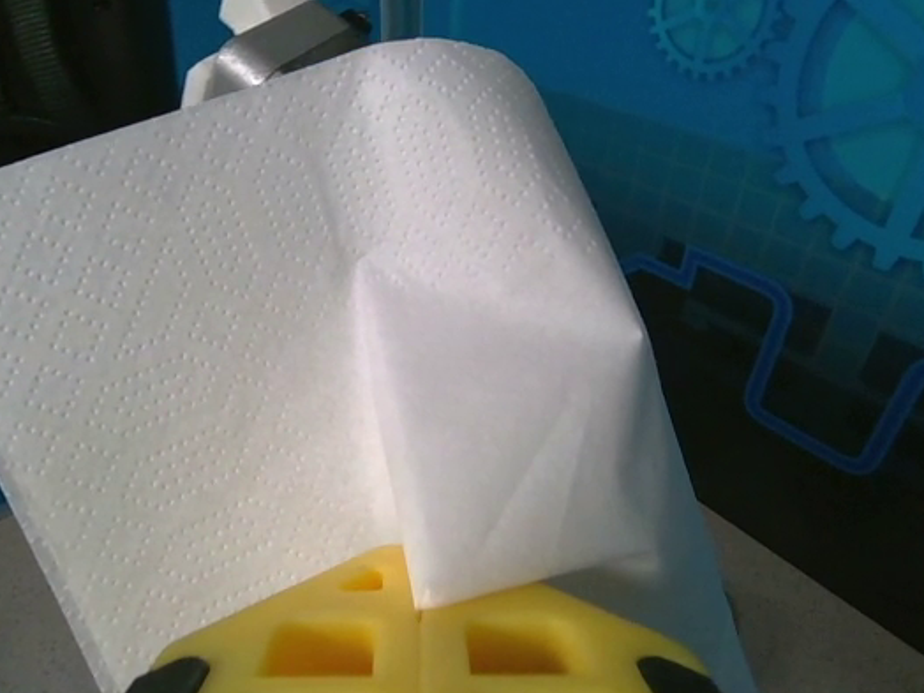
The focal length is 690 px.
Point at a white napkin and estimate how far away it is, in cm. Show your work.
Position in the image: (284, 327)
Opposite edges: (36, 551), (647, 350)
Apparent size = sqrt((647 - 36)**2 + (551 - 350)**2) = 643 px
True size ~ 7.8 cm
Distance from the camera = focal length * true size / apparent size = 690 * 7.8 / 643 = 8.4 cm
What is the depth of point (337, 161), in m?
0.094
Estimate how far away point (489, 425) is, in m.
0.080
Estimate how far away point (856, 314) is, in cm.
59.5
